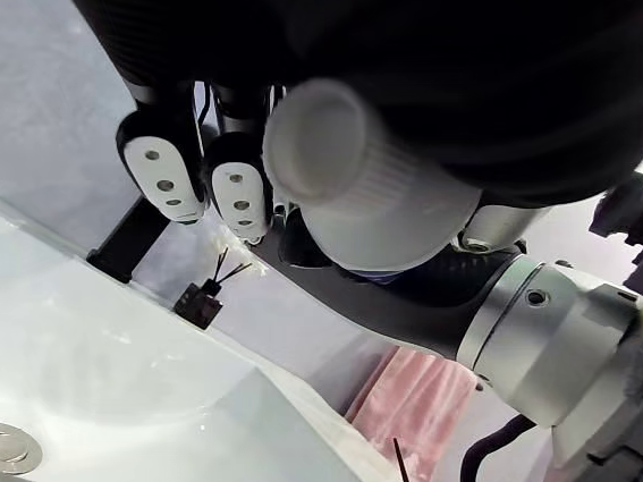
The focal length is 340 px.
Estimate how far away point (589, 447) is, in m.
0.091
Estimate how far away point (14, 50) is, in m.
0.355
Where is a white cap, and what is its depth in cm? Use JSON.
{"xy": [346, 177], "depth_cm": 6.1}
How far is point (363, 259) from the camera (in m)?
0.082
